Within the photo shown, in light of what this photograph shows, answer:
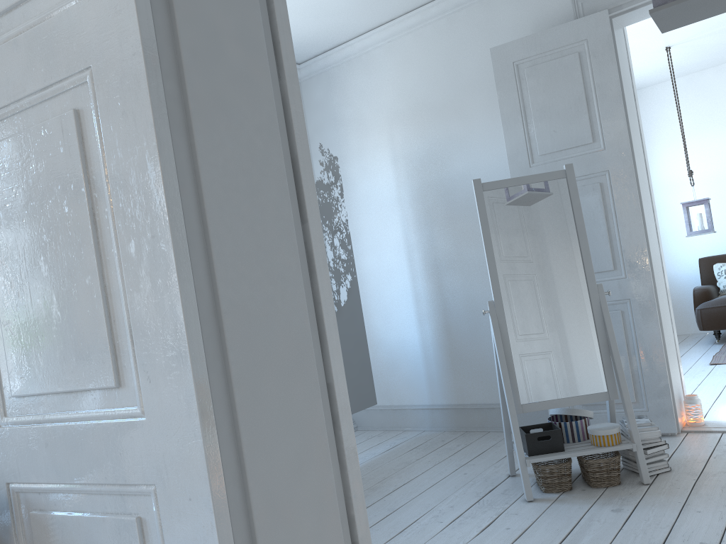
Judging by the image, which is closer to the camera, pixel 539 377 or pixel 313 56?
pixel 539 377

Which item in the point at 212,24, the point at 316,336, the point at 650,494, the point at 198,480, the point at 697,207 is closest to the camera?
the point at 198,480

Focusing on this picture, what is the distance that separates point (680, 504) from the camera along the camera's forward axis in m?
2.51

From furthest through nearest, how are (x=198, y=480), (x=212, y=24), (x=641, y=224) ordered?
(x=641, y=224) > (x=212, y=24) > (x=198, y=480)

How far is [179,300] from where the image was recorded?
3.30 feet

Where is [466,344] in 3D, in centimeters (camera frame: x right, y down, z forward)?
(70, 41, 421)

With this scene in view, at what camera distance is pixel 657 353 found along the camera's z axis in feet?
11.2

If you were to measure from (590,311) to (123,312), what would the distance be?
7.91 feet

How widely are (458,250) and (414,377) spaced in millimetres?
976

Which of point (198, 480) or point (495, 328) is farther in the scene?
point (495, 328)

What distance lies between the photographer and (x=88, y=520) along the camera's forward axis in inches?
45.1

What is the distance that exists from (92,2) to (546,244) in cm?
239

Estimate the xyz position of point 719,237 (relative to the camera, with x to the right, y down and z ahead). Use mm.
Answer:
(3831, -493, 6746)

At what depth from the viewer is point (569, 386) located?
294cm

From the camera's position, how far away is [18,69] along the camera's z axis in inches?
45.6

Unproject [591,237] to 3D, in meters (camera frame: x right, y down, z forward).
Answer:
(1.28, -0.26, 3.53)

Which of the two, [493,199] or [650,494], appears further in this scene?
[493,199]

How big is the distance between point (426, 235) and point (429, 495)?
6.09 feet

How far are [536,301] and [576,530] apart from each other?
104cm

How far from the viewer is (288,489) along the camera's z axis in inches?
44.5

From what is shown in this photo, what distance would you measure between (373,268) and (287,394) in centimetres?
348

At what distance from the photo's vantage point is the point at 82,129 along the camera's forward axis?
1097 mm

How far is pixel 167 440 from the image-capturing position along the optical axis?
1036 millimetres
